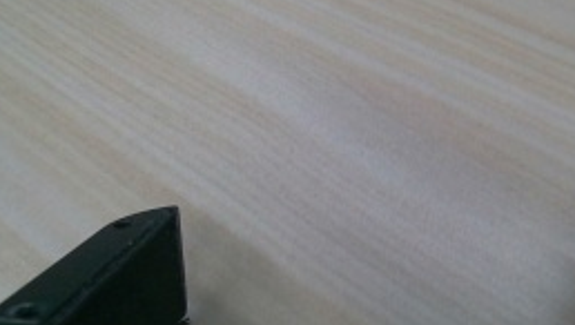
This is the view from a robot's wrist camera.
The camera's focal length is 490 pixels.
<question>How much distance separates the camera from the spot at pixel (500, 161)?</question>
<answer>11.1 centimeters from the camera.</answer>
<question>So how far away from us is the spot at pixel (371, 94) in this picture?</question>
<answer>Close to 12.4 centimeters.</answer>
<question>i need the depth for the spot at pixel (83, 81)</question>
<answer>That's 13.6 centimeters.</answer>
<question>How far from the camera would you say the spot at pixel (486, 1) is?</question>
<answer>Around 13.5 centimeters.</answer>
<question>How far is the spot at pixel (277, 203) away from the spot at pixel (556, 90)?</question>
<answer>Somewhere around 7.7 centimeters.</answer>
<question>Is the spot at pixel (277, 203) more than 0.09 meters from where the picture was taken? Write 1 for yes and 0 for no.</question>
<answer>1</answer>
